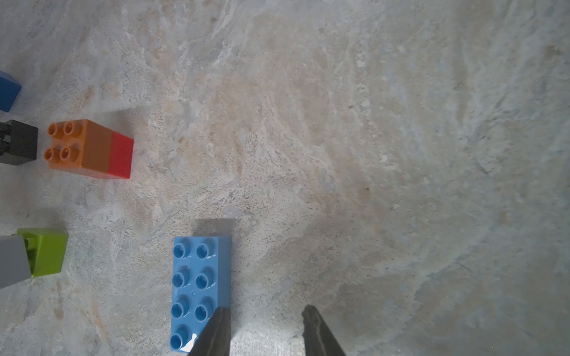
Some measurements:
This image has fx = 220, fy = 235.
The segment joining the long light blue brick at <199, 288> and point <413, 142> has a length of 14.7 cm.
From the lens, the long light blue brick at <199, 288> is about 12.1 cm away.
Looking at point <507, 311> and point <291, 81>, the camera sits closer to point <507, 311>.
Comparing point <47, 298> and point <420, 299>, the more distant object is point <47, 298>.
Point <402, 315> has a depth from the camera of 12.2 cm.
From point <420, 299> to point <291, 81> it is 14.4 cm.
